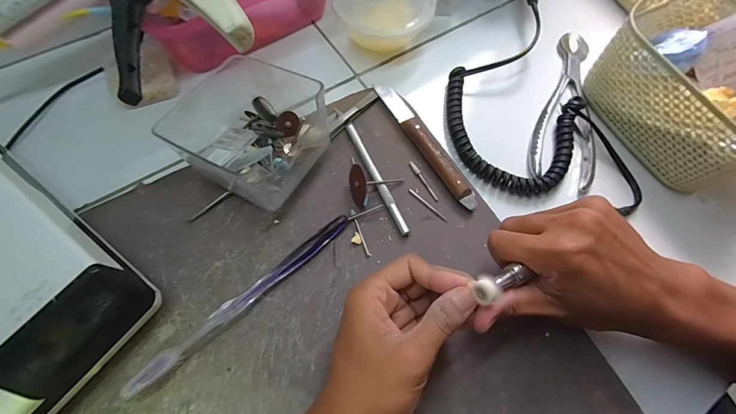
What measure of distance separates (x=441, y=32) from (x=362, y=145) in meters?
0.184

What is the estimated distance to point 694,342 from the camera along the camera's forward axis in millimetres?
219

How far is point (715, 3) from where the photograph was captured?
30.7 cm

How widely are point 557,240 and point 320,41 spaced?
0.312 metres

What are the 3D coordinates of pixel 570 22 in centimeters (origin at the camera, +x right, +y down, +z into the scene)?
(23.6, -21.5, 39.4)

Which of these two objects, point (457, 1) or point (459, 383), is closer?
point (459, 383)

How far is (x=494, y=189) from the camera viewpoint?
12.20 inches

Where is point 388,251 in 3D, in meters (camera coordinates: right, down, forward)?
(0.017, 0.037, 0.281)

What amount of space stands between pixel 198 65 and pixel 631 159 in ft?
1.413

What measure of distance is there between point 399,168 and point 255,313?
0.171 m

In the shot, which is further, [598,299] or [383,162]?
[383,162]

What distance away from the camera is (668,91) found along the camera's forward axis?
10.73 inches

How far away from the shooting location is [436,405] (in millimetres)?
240

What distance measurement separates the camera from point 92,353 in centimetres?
20.6

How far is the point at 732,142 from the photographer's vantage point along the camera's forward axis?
25.1 cm

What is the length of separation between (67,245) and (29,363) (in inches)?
2.57

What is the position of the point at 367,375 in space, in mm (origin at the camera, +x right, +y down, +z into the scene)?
(0, 94, 190)

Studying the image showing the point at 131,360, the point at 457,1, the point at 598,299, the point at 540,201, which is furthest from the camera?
the point at 457,1

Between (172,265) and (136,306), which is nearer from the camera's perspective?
(136,306)

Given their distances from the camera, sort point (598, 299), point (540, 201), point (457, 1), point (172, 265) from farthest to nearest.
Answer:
1. point (457, 1)
2. point (540, 201)
3. point (172, 265)
4. point (598, 299)

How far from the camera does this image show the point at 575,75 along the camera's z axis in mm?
354

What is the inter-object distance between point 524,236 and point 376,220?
11.7cm

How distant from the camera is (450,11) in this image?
0.390 metres
